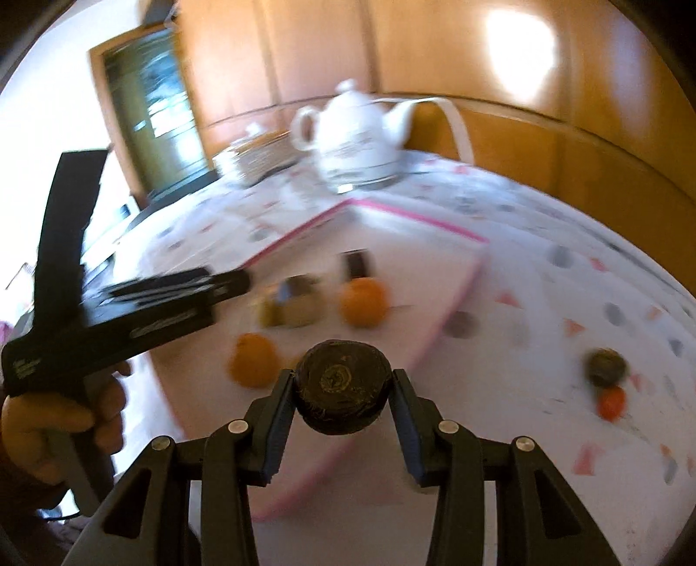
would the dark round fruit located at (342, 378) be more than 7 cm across no
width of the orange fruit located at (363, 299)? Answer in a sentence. Measured across, the orange fruit located at (363, 299) comes to 3.7 cm.
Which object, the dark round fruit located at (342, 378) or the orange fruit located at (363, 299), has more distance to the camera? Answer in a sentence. Of the dark round fruit located at (342, 378) and the orange fruit located at (363, 299), the one sitting further away is the orange fruit.
